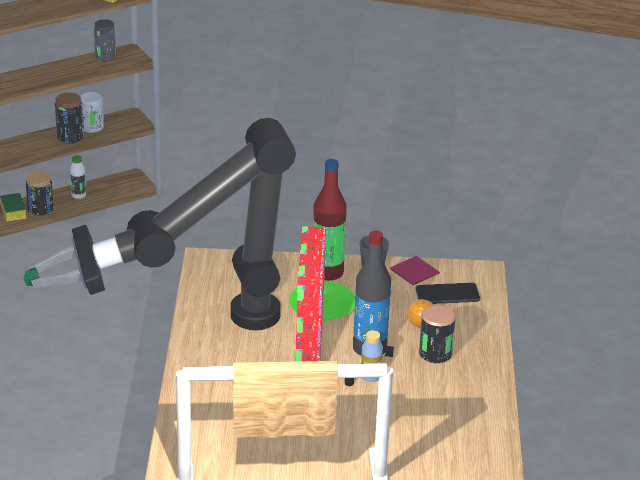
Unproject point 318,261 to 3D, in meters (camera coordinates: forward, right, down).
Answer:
(3.742, -0.003, 0.045)

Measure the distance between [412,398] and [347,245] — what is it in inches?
69.61

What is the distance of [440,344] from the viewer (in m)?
3.875

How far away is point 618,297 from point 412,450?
1.847 metres

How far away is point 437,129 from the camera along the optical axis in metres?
6.152

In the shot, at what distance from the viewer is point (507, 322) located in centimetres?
404.3

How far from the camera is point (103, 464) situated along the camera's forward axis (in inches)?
183.31

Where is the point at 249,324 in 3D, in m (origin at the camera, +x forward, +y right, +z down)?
(3.977, -0.158, 0.189)

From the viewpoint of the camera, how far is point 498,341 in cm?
398.2

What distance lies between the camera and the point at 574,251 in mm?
5549

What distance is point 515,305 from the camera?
17.391 ft

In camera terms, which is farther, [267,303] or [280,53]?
[280,53]

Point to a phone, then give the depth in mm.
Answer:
[448, 293], 4116 mm

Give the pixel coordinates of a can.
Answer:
[437, 334]

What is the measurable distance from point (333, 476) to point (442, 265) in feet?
2.637

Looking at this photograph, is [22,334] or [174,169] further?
[174,169]

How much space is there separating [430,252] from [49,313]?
3.909 feet

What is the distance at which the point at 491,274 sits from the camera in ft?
13.778

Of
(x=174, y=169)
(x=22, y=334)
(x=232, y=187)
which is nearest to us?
(x=232, y=187)
